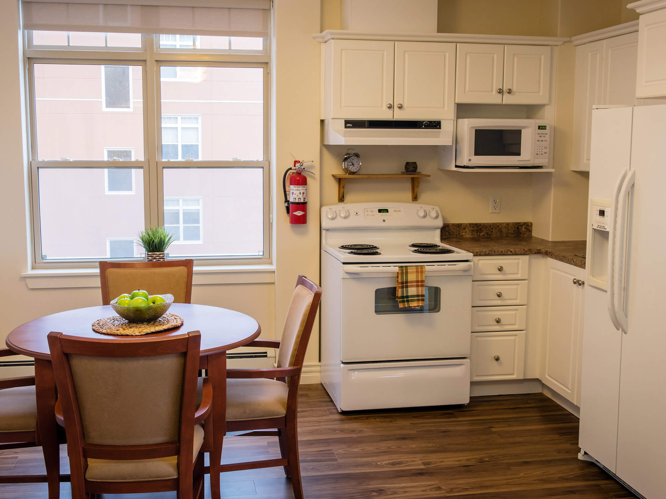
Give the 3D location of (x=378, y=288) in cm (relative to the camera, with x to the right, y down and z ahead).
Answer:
(25, 21, 362)

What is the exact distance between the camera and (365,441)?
131 inches

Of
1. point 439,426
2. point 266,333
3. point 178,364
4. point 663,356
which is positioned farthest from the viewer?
point 266,333

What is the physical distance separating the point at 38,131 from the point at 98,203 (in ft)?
1.80

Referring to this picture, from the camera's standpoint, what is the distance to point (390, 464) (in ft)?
10.0

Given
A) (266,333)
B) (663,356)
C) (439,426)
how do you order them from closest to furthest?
(663,356)
(439,426)
(266,333)

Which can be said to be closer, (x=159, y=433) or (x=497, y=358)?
(x=159, y=433)

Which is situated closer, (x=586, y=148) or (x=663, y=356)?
(x=663, y=356)

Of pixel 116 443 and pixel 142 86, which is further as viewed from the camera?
pixel 142 86

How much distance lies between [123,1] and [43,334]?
2.23 meters

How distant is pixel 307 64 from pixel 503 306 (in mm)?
1850

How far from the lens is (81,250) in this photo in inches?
161

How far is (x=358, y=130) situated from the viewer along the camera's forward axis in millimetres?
3829

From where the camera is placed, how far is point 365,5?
3.83 metres

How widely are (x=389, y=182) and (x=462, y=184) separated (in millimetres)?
507

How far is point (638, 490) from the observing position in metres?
2.68

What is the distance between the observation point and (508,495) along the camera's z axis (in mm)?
2774

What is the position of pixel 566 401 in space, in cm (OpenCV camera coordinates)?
(133, 87, 377)

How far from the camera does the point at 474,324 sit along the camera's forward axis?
3.86 m

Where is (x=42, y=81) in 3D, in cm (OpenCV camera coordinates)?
(-174, -101, 394)

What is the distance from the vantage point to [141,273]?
11.0ft

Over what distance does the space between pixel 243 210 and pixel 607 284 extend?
231cm

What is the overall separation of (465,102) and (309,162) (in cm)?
100
